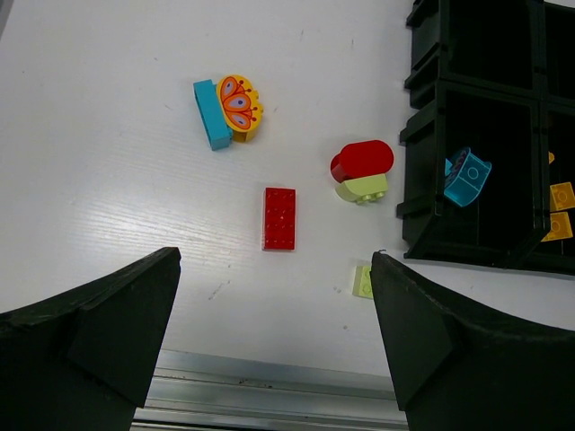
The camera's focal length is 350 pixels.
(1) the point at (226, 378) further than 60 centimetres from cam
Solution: No
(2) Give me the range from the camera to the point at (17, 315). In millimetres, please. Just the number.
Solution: 76
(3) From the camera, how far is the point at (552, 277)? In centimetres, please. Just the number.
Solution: 43.2
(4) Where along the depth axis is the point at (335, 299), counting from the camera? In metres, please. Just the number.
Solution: 0.378
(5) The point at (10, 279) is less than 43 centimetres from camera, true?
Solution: Yes
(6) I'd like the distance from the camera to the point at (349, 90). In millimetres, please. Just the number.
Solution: 419
